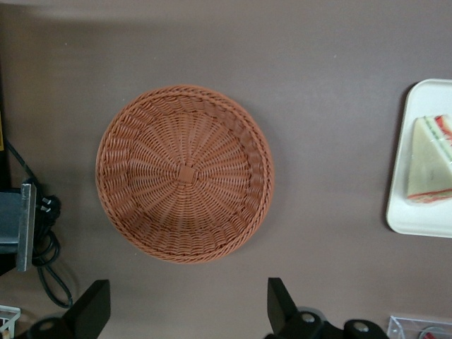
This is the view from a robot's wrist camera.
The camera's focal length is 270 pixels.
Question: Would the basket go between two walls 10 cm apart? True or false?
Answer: false

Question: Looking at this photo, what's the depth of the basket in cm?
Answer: I'd say 48.7 cm.

